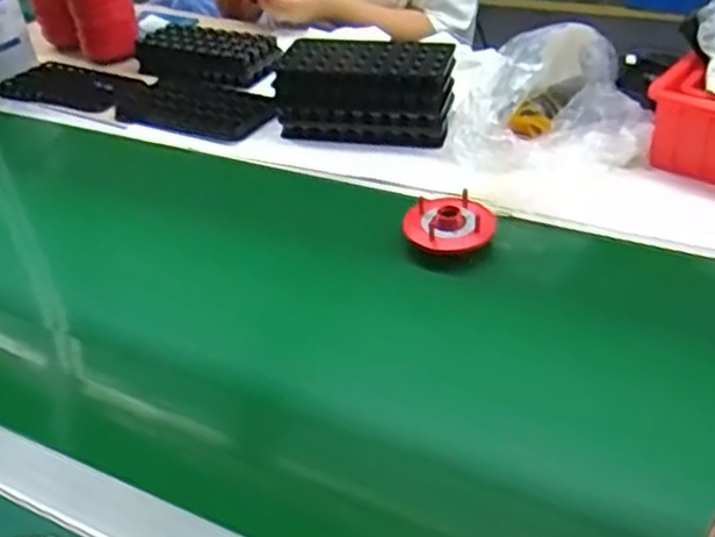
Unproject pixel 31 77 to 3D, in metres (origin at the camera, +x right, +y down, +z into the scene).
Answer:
(-0.486, -0.285, 1.144)

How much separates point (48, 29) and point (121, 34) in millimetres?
167

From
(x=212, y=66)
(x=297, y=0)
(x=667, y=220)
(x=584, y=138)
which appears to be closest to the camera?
(x=667, y=220)

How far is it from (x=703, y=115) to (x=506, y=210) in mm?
213

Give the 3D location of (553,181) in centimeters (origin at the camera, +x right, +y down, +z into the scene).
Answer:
(19.0, -8.4, 74.3)

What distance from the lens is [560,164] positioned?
29.78 inches

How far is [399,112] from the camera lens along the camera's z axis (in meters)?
0.87

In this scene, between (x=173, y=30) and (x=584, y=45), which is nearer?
(x=584, y=45)

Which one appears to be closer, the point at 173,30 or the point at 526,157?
the point at 526,157

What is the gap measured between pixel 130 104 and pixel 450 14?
56.9 cm

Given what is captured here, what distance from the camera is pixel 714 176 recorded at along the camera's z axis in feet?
2.49

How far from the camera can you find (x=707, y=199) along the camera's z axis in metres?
0.75

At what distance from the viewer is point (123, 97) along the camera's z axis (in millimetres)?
1009

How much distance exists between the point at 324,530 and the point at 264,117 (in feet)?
2.73

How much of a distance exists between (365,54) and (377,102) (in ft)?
0.24

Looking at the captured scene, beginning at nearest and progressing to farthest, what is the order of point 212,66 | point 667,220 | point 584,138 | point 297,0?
1. point 667,220
2. point 584,138
3. point 212,66
4. point 297,0

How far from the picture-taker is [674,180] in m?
0.78

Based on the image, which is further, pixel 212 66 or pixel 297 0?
pixel 297 0

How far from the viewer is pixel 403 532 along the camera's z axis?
1375mm

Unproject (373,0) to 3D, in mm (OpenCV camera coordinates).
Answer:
(27, -456, 1307)

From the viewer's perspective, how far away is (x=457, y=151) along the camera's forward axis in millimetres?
804

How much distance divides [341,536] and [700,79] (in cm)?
100.9

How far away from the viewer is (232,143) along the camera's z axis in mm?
920
